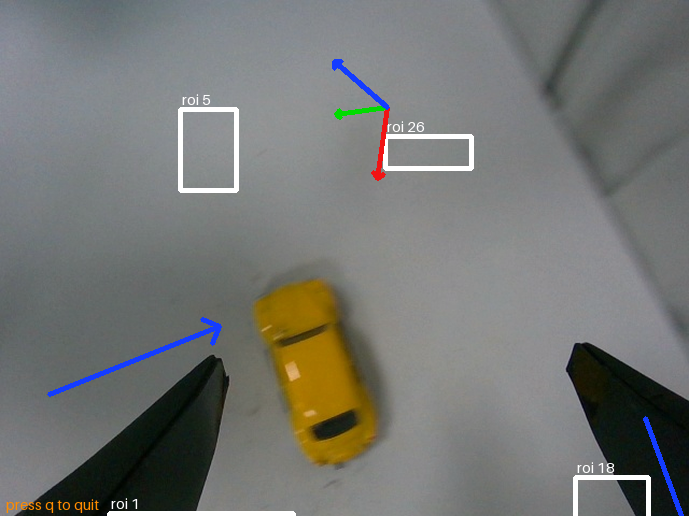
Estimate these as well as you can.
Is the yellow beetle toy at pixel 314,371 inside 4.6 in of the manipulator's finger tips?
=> no
